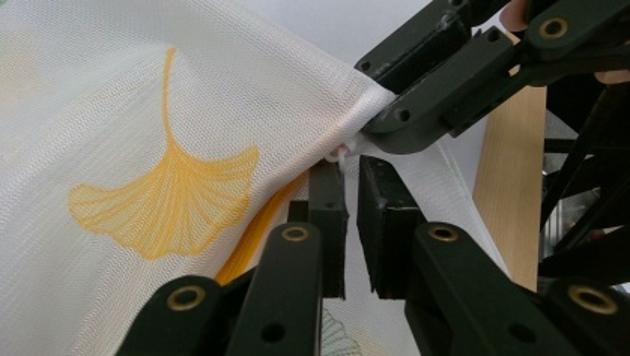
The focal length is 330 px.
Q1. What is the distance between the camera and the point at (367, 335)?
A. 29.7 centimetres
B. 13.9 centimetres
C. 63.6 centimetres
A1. B. 13.9 centimetres

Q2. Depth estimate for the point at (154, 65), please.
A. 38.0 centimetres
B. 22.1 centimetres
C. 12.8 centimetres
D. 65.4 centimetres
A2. C. 12.8 centimetres

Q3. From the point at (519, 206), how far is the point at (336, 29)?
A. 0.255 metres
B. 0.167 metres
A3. B. 0.167 metres

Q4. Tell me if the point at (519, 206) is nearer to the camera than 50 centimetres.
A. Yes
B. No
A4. A. Yes

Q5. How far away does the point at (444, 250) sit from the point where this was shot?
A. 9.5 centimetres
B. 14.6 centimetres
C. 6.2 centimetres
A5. C. 6.2 centimetres

